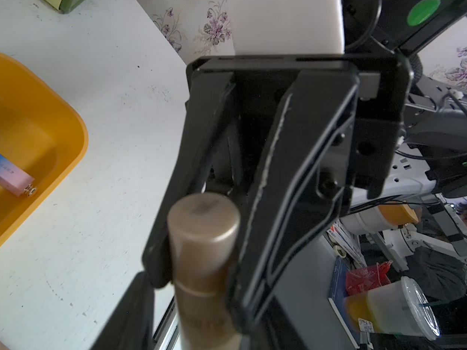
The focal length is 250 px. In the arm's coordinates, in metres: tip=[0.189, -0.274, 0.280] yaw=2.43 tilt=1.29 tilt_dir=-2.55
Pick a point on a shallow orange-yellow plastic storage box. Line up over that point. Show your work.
Shallow orange-yellow plastic storage box: at (81, 149)
Where the gripper would land: (23, 341)
Gap right in the image ≈ -0.026 m, ignoring height (the point only appears right of the landing spot because of the viewpoint)
Gap up in the image ≈ 0.176 m
Image right, in the arm's axes = (cos(yaw), sin(yaw)) = (cos(2.43), sin(2.43)) = (-0.757, 0.653)
Image up, in the arm's axes = (-sin(yaw), cos(yaw)) = (-0.653, -0.757)
Move = gap right × image right + gap up × image up = -0.026 × (-0.757, 0.653) + 0.176 × (-0.653, -0.757) = (-0.095, -0.150) m
New position = tip + move = (0.189, -0.274) + (-0.095, -0.150) = (0.094, -0.424) m
Distance to move = √((-0.095)² + (-0.150)²) = 0.178 m
Already lined up (within 0.02 m)? 0.178 ≥ 0.02, so no
